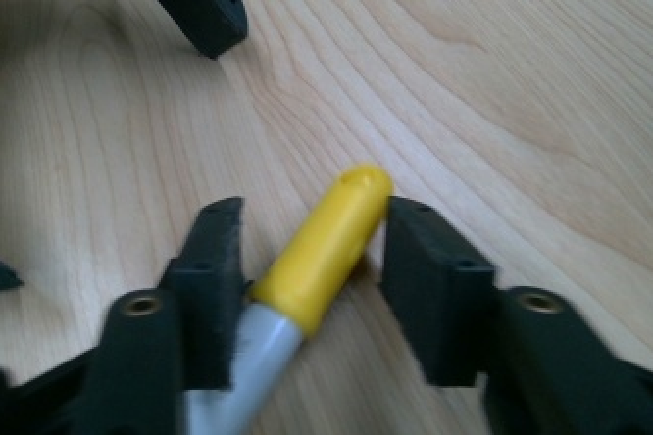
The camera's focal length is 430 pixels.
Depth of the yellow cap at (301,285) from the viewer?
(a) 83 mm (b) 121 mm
(a) 83 mm
